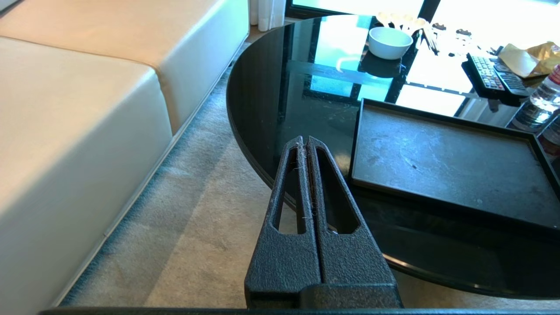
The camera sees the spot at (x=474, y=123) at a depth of 60 cm.
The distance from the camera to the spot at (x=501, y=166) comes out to 53 cm.
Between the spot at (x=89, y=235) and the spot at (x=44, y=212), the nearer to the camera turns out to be the spot at (x=44, y=212).
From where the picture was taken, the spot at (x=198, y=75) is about 101 cm away.
